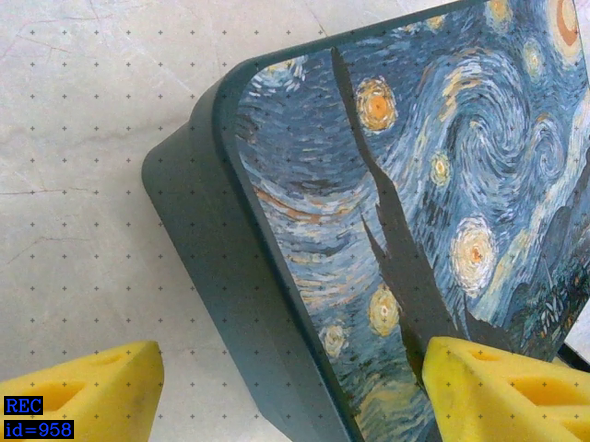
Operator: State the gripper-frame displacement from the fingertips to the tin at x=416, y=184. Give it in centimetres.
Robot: 3.4 cm to the right, 3.9 cm up, 2.4 cm forward.
